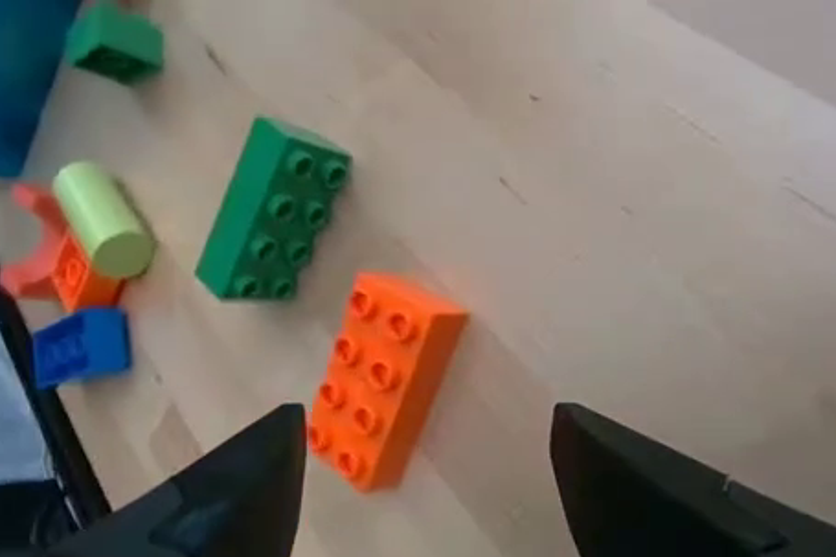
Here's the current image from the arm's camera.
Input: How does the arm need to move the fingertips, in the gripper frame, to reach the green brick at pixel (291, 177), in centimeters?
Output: 4.1 centimeters left / 3.3 centimeters up / 11.1 centimeters forward
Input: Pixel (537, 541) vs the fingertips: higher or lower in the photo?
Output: lower
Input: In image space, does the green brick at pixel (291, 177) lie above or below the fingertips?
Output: above
